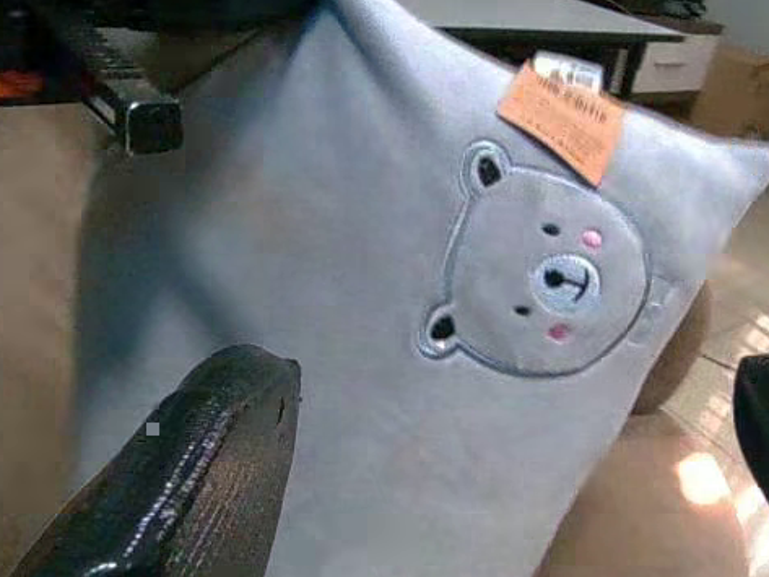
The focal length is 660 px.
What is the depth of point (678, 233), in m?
0.234
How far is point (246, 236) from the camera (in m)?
0.239
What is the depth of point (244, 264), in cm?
24.1
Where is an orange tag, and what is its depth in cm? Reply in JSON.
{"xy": [561, 101], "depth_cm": 22.7}
